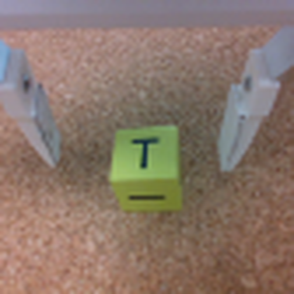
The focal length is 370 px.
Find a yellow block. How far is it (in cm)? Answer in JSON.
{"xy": [145, 169], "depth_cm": 18.8}
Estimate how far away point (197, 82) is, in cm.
27.3
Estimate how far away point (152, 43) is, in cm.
31.0
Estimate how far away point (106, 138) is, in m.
0.251
